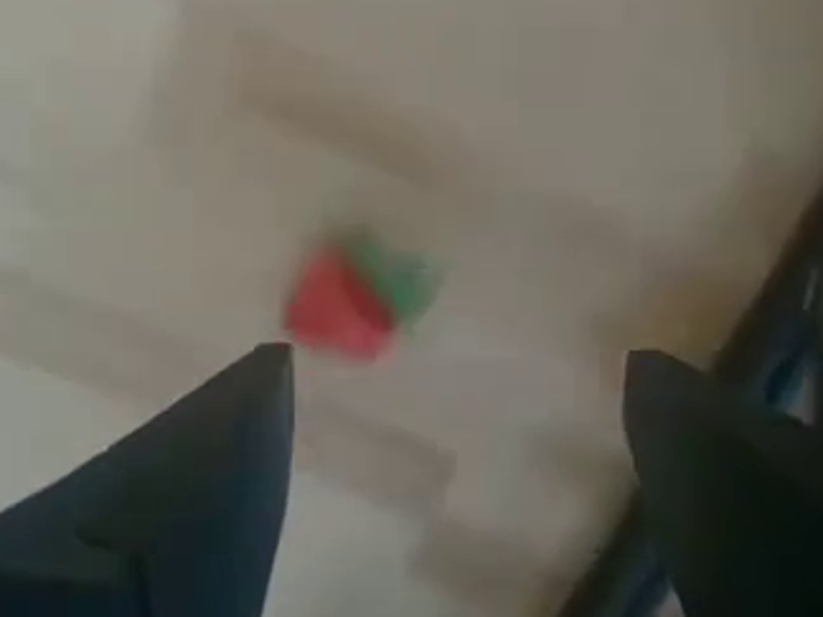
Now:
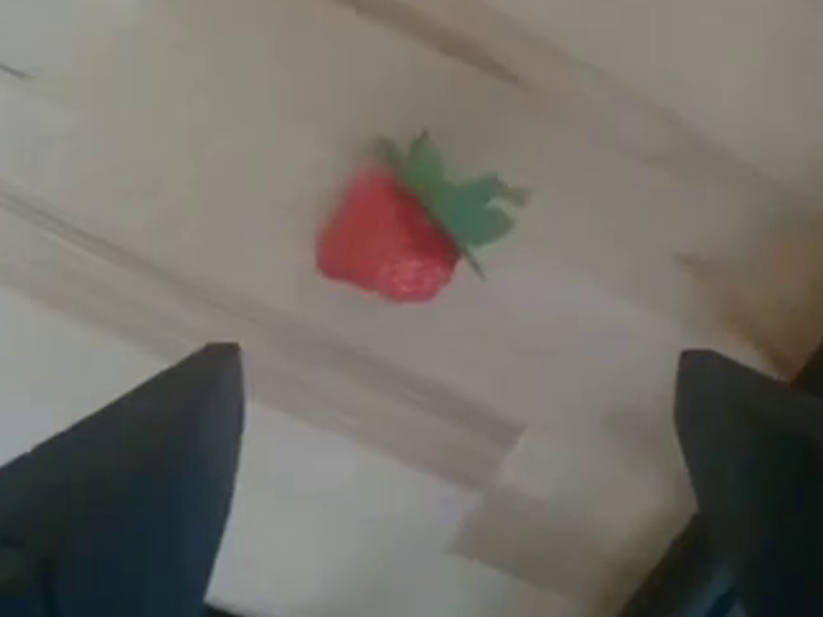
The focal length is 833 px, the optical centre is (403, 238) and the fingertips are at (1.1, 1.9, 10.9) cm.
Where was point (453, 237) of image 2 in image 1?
[392, 308]
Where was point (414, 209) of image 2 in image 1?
[359, 286]
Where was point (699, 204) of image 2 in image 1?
[594, 271]
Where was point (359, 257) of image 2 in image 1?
[316, 327]
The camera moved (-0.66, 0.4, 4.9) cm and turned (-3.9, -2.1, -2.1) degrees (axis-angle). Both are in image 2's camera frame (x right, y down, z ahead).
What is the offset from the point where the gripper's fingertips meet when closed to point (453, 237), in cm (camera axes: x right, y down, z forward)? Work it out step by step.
Match in image 1: (392, 308)
Lens distortion: small
Corrected for the turn = (392, 308) rotated by (3.9, 2.1, 2.1) degrees = (421, 251)
Disparity in x = 421 - 453 = -32 px
Pixels from centre = 421 - 403 = 18 px
Depth = (focal length * move right - pixels from centre * move ahead) / disparity = (833 * (-0.66) - 18 * 4.9) / (-32) = (-549.78 - 88.2) / (-32) = -637.98 / (-32) = 19.9 cm
Right of the camera = (x - centre x) * depth / focal length = (453 - 403) * 19.9 / 833 = 1.2 cm
Down from the camera = (y - centre y) * depth / focal length = (237 - 238) * 19.9 / 833 = 0.0 cm
Offset = (right, down, depth) - fingertips = (1.2, 0.0, 19.9) - (1.1, 1.9, 10.9) = (0.1, -1.9, 9.0) cm
Between the fingers? no
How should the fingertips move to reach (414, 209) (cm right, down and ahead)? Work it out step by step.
Match in image 1: (359, 286)
Lens distortion: small
Corrected for the turn = (359, 286) rotated by (3.9, 2.1, 2.1) degrees = (389, 228)
Disparity in x = 389 - 414 = -25 px
Pixels from centre = 389 - 403 = -14 px
Depth = (focal length * move right - pixels from centre * move ahead) / disparity = (833 * (-0.66) - (-14) * 4.9) / (-25) = (-549.78 - (-68.6)) / (-25) = -481.18 / (-25) = 19.2 cm
Right of the camera = (x - centre x) * depth / focal length = (414 - 403) * 19.2 / 833 = 0.3 cm
Down from the camera = (y - centre y) * depth / focal length = (209 - 238) * 19.2 / 833 = -0.7 cm
Offset = (right, down, depth) - fingertips = (0.3, -0.7, 19.2) - (1.1, 1.9, 10.9) = (-0.8, -2.6, 8.3) cm
Between the fingers? no
